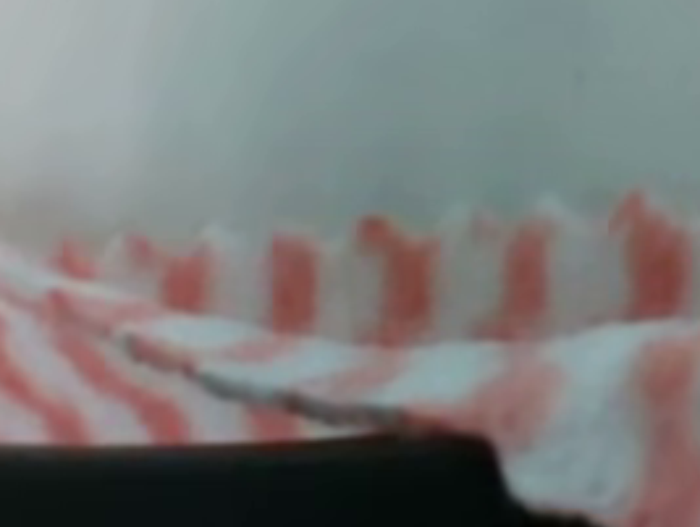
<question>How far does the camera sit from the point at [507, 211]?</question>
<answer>0.173m</answer>
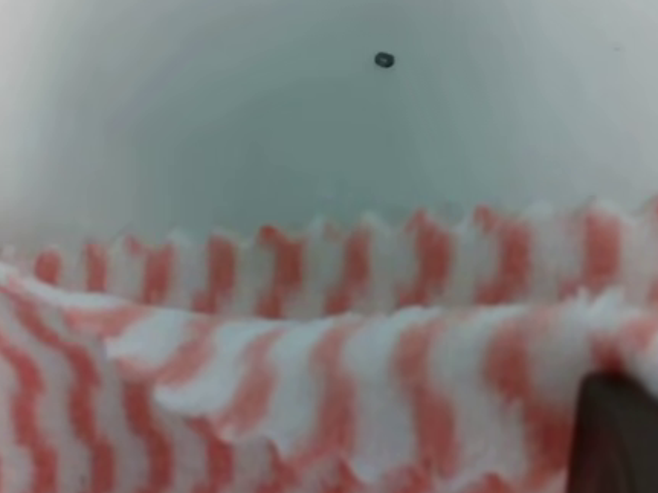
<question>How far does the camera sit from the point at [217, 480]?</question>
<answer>0.169m</answer>
